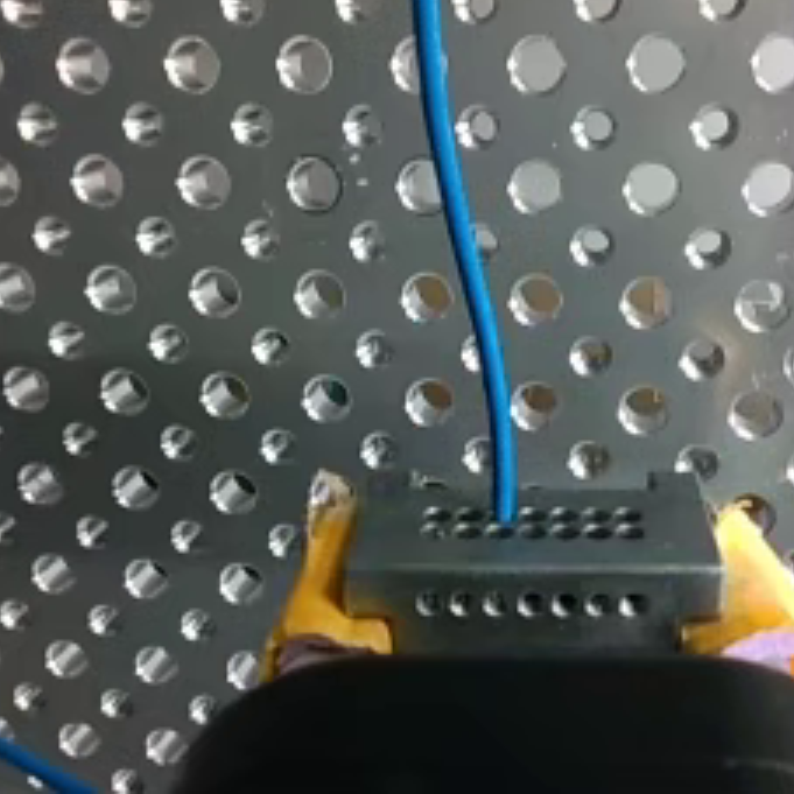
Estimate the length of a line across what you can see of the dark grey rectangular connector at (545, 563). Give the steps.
Actual size ≈ 4.5 cm
Endpoints: (347, 566), (718, 562)
Size in pixels = √((718 - 347)² + (566 - 562)²) = 371 px
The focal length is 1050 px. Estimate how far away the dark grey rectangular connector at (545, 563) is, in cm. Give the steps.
Depth = focal length · actual size / size in pixels = 1050 · 4.5 / 371 = 12.7 cm
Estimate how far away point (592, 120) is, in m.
0.18
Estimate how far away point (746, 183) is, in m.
0.18
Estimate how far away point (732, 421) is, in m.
0.19
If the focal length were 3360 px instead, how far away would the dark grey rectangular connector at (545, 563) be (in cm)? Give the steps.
Depth = focal length · actual size / size in pixels = 3360 · 4.5 / 371 = 40.8 cm
